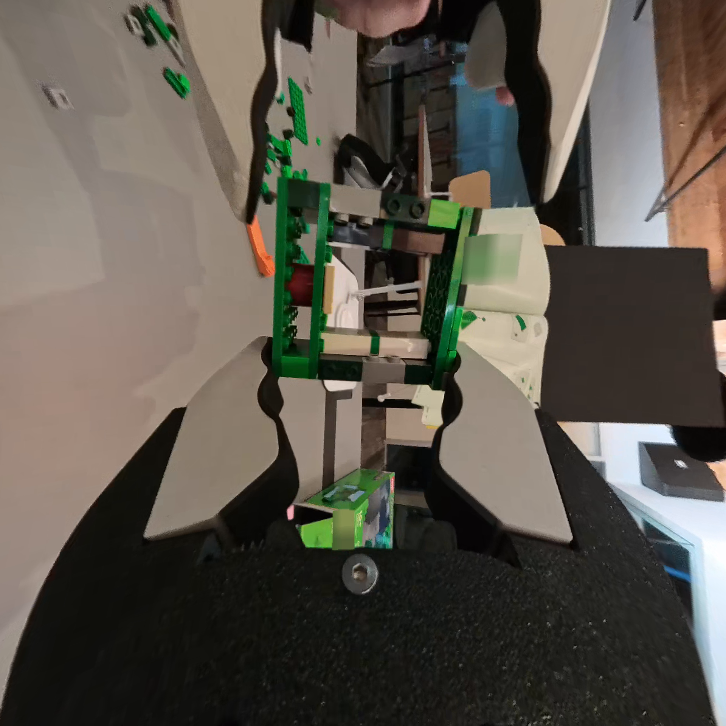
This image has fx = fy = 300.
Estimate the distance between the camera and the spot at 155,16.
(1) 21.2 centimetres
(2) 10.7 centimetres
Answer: (1)
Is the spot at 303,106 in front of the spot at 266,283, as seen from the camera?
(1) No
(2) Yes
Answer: (1)
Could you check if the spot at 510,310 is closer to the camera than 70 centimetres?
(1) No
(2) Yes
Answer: (2)
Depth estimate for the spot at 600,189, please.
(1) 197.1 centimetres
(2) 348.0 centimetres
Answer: (2)
